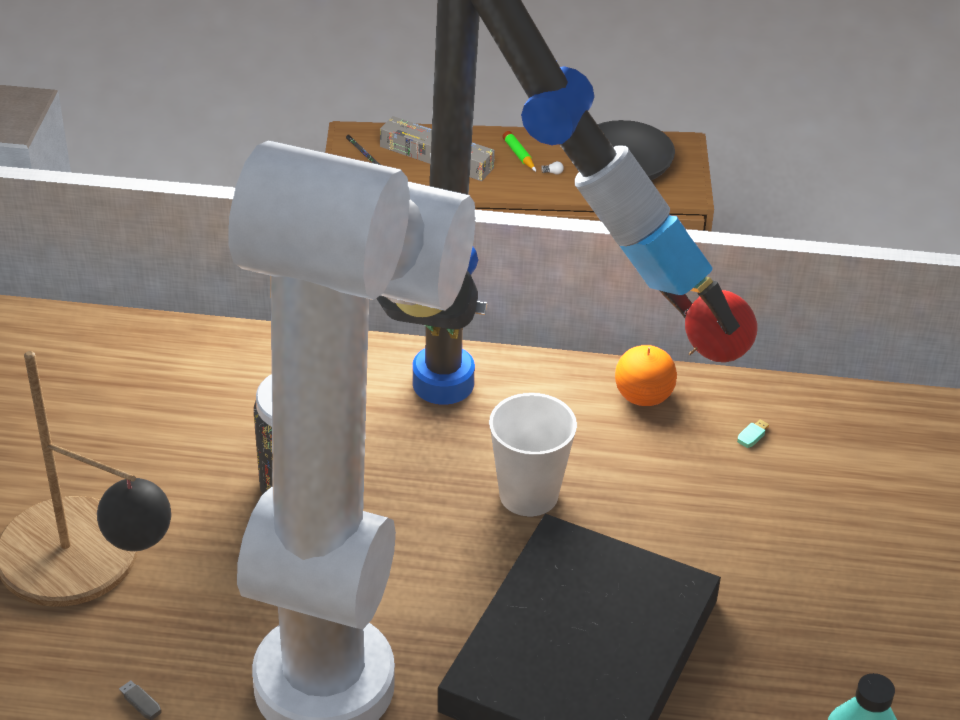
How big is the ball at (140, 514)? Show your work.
Physical span ≈ 6.4 cm
Edge pixels: (97, 517), (170, 512)
Span in pixels = √((170 − 97)² + (517 − 512)²) = 73 px
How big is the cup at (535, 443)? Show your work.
Physical span ≈ 12.4 cm
Edge pixels: (528, 393), (545, 512)
Span in pixels = √((545 − 528)² + (512 − 393)²) = 120 px
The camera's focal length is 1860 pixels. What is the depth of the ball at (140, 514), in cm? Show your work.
Distance = focal length × physical span ÷ span in pixels = 1860 × 6.4 ÷ 73 = 163.1 cm
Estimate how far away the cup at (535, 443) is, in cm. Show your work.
Distance = focal length × physical span ÷ span in pixels = 1860 × 12.4 ÷ 120 = 192.2 cm
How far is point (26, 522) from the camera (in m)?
1.87
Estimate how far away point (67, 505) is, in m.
1.89
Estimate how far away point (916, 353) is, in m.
2.14
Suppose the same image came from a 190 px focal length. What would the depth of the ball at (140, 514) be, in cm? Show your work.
Distance = focal length × physical span ÷ span in pixels = 190 × 6.4 ÷ 73 = 16.7 cm
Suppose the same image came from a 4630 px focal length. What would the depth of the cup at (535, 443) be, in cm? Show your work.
Distance = focal length × physical span ÷ span in pixels = 4630 × 12.4 ÷ 120 = 478.4 cm
